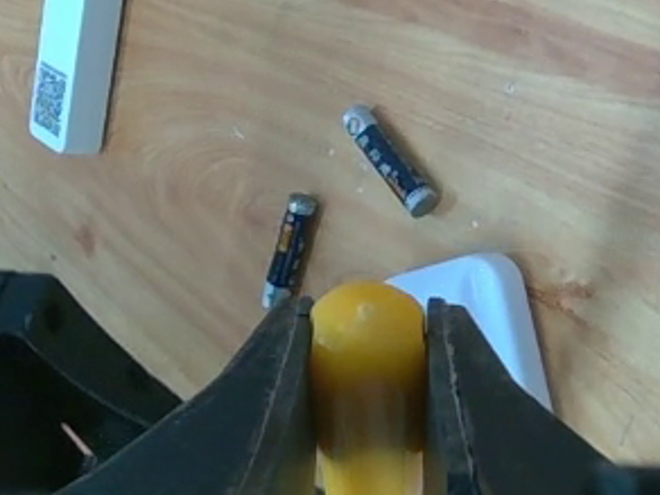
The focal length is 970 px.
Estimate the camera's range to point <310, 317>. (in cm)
13.2

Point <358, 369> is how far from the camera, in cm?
12.8

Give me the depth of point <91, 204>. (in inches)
17.7

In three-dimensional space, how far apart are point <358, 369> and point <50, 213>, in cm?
38.2

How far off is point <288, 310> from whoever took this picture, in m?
0.135

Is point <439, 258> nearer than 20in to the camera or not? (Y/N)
Y

